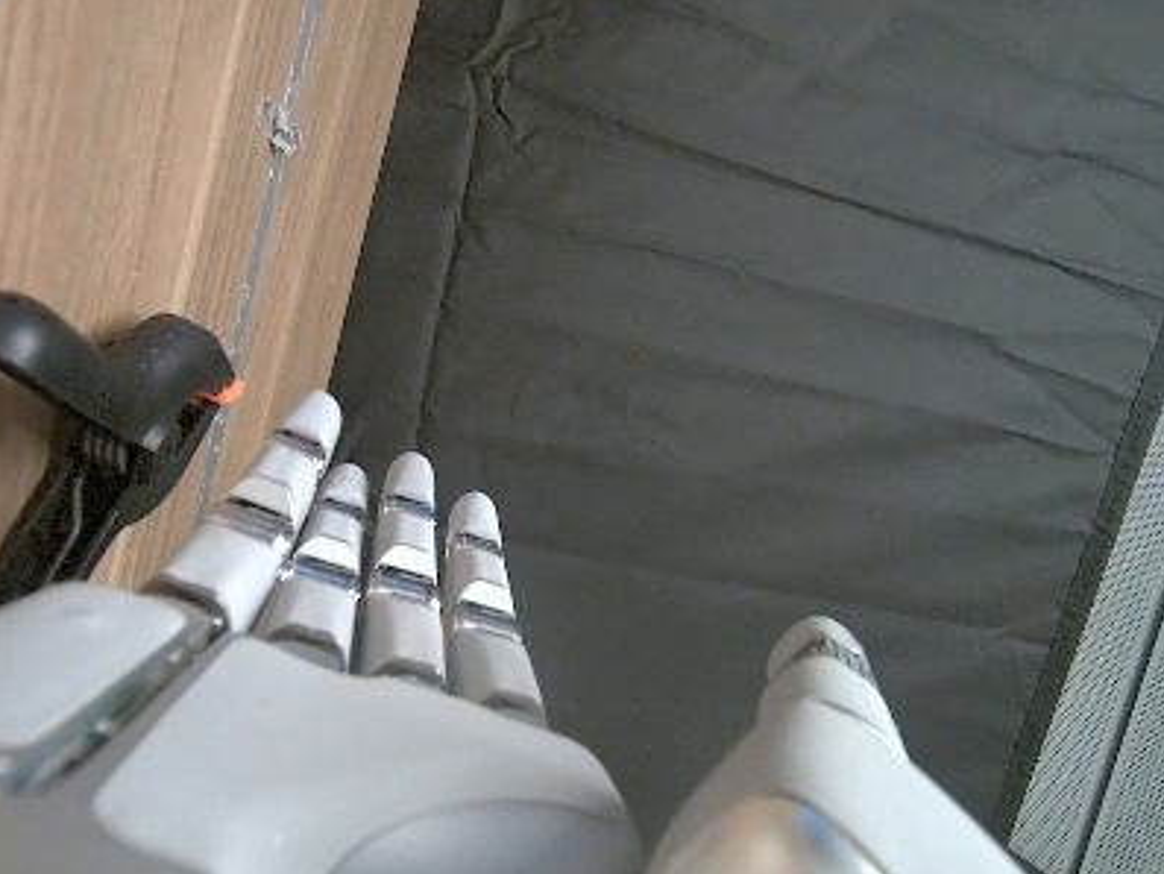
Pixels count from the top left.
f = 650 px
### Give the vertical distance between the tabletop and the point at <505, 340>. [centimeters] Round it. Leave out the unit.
15

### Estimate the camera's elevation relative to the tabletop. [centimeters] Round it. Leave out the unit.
13

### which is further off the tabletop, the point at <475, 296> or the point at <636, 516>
point at <636, 516>

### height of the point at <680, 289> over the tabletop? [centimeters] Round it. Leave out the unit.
30

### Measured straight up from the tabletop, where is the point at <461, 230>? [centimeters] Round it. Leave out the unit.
8

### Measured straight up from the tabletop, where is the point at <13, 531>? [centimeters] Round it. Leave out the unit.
0

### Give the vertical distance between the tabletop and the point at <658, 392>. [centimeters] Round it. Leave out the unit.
31

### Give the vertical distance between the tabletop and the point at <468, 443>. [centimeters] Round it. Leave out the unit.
14

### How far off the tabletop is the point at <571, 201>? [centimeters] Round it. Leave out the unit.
18

